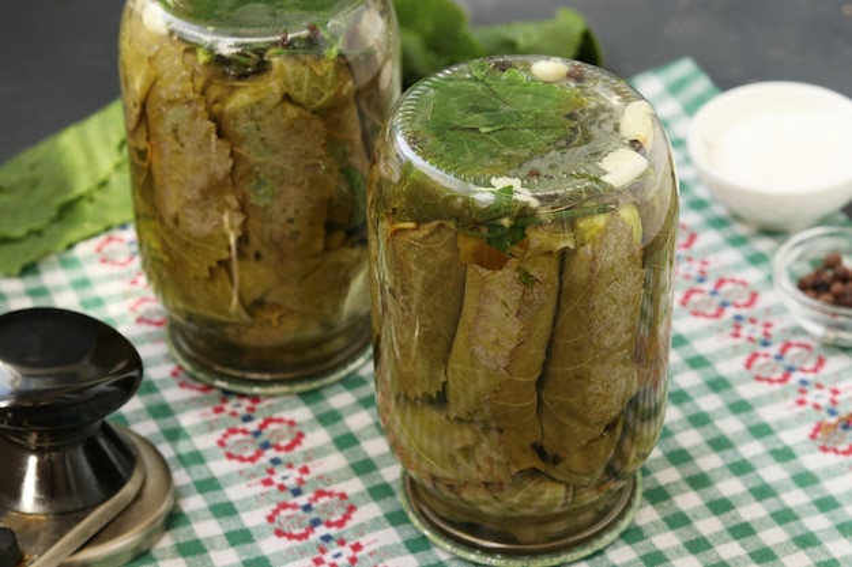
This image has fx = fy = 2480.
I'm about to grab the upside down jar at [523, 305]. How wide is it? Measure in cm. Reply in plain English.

Measured across, the upside down jar at [523, 305] comes to 9.9 cm.

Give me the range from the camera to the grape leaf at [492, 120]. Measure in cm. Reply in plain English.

In this image, the depth of the grape leaf at [492, 120] is roughly 83.5 cm.

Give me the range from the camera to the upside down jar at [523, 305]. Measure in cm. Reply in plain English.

The estimated depth of the upside down jar at [523, 305] from the camera is 81.4 cm.

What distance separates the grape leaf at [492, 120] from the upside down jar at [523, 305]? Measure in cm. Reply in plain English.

The Euclidean distance from the grape leaf at [492, 120] to the upside down jar at [523, 305] measures 6.6 cm.

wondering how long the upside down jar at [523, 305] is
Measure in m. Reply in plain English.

Judging from the image, the upside down jar at [523, 305] is about 0.171 m long.

